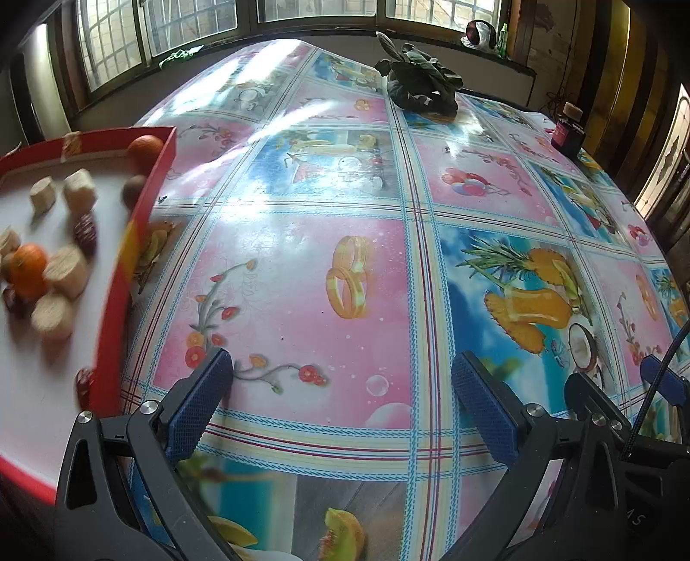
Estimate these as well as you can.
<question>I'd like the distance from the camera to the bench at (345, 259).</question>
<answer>15 cm</answer>
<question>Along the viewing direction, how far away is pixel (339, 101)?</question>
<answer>31 cm</answer>
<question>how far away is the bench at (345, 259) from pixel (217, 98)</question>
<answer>29 cm</answer>
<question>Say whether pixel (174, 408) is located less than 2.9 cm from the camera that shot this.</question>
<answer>No</answer>
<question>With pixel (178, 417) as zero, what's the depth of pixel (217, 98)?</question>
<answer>19 cm</answer>
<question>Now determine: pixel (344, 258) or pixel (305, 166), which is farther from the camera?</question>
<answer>Pixel (305, 166)</answer>
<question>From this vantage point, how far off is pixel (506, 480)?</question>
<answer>4 cm</answer>
